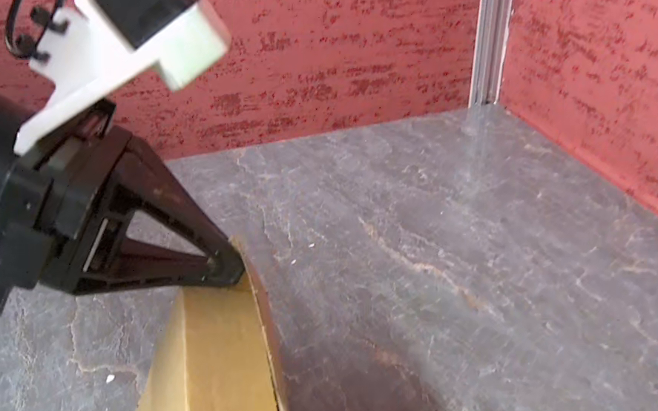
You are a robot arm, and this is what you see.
Query: Would you say the surface at <600, 187> or the surface at <293, 12> is farther from the camera?
Result: surface at <293, 12>
Query: The surface at <176, 122> or the surface at <292, 343>, farther from camera?
Result: surface at <176, 122>
Query: is the camera less than 81 mm away from the surface at <84, 212>
Return a boolean.
Result: false
